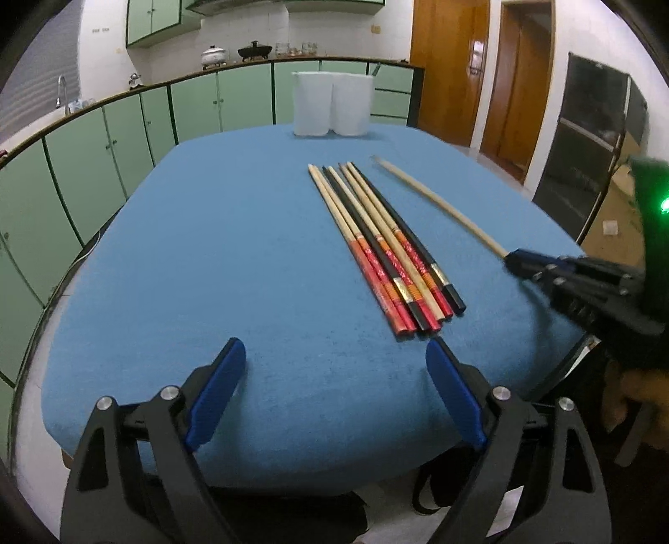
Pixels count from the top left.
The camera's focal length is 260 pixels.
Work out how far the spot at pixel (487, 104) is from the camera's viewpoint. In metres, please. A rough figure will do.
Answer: 2.00 metres
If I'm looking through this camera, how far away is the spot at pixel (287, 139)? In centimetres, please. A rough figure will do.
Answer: 40 centimetres
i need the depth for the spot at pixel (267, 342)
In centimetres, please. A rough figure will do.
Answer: 13 centimetres
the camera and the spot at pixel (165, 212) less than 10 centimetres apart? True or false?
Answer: false
